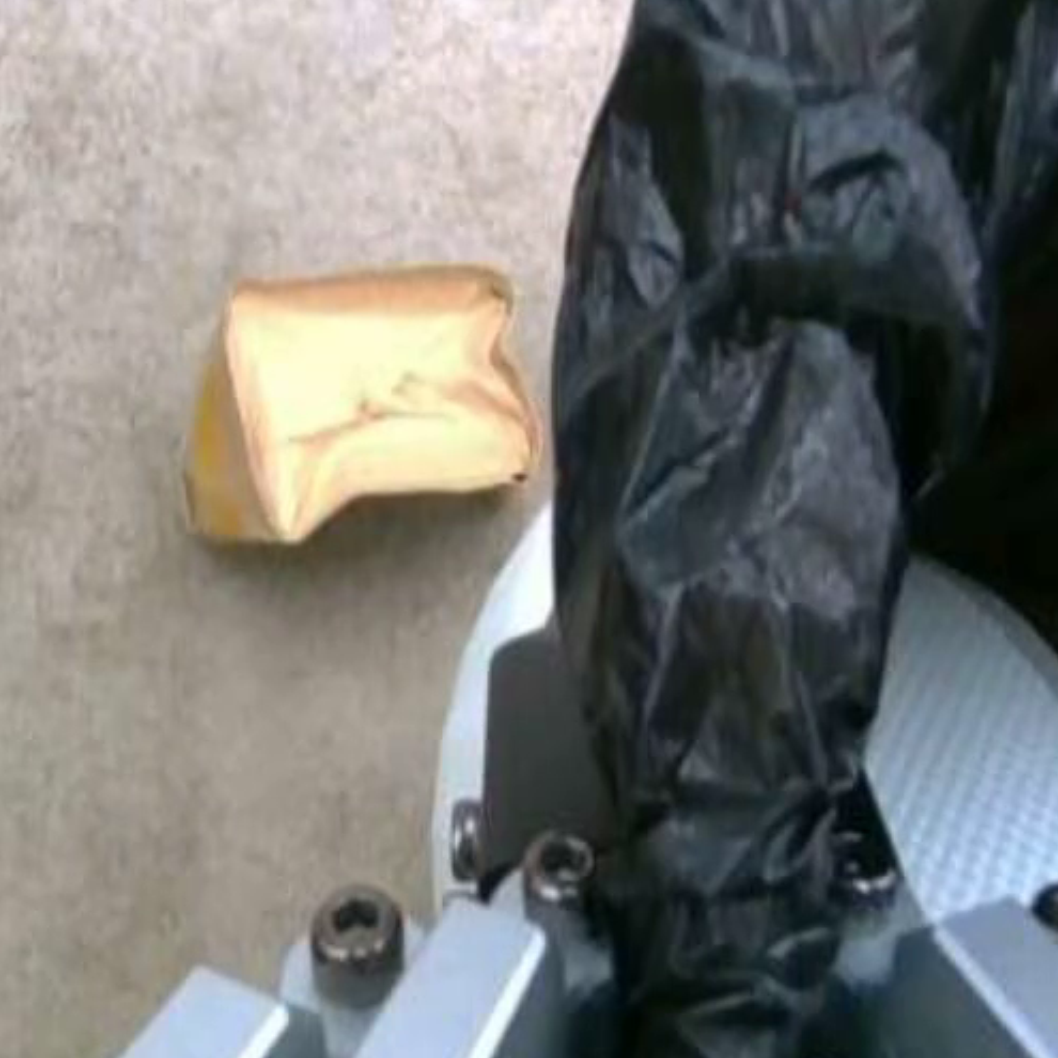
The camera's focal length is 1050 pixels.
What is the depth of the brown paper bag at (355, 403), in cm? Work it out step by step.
True size ≈ 15.0 cm
Edges: (194, 420), (526, 386)
Apparent size = √((526 − 194)² + (420 − 386)²) = 334 px
Depth = focal length × true size ÷ apparent size = 1050 × 15.0 ÷ 334 = 47.2 cm
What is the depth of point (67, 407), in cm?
49.0
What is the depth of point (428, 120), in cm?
59.4
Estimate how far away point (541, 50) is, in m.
0.632
